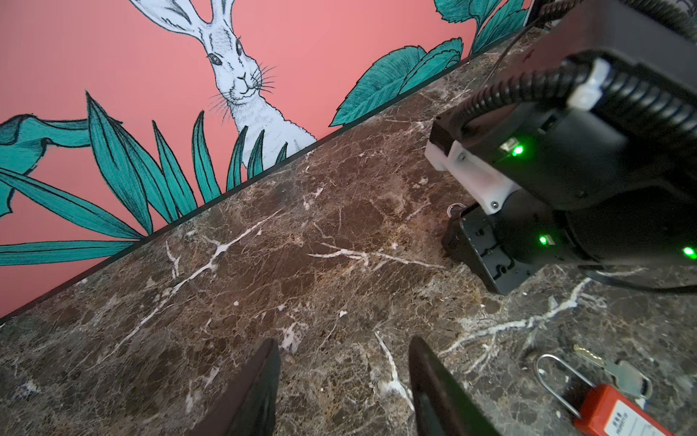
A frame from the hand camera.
The approach depth from the fingertips to the red padlock at <607, 410> is about forty-one millimetres.
Relative to the end effector, the red padlock at <607, 410> falls on the right.
According to the wrist camera, the red padlock at <607, 410> sits relative to the claw's center line at one hundred twenty-seven millimetres down.
